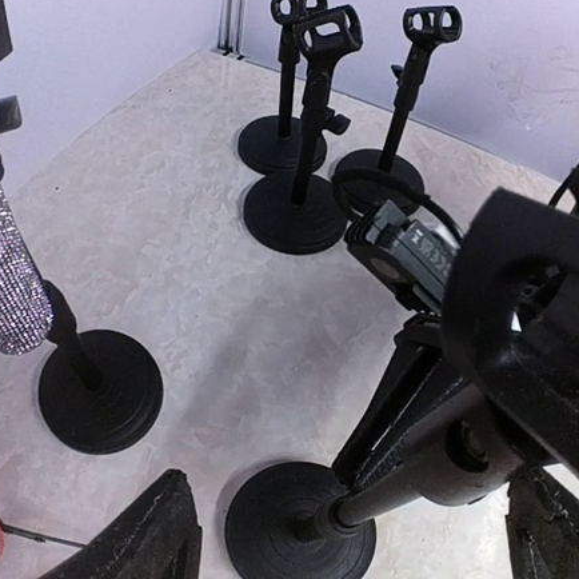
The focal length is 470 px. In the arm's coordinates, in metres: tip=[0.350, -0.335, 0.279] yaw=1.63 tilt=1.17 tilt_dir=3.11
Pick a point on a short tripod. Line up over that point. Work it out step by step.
Short tripod: at (430, 26)
Going straight down, the gripper lands at: (283, 563)
Gap right in the image ≈ 0.098 m
Gap up in the image ≈ 0.422 m
Image right, in the arm's axes = (cos(yaw), sin(yaw)) = (cos(1.63), sin(1.63)) = (-0.059, 0.998)
Image up, in the arm's axes = (-sin(yaw), cos(yaw)) = (-0.998, -0.059)
Move = gap right × image right + gap up × image up = 0.098 × (-0.059, 0.998) + 0.422 × (-0.998, -0.059) = (-0.427, 0.073) m
Goal = tip + move = (0.350, -0.335) + (-0.427, 0.073) = (-0.077, -0.262) m
Length of the move = √((-0.427)² + 0.073²) = 0.433 m
Lined up before the move (within 0.02 m)? 0.433 ≥ 0.02, so no
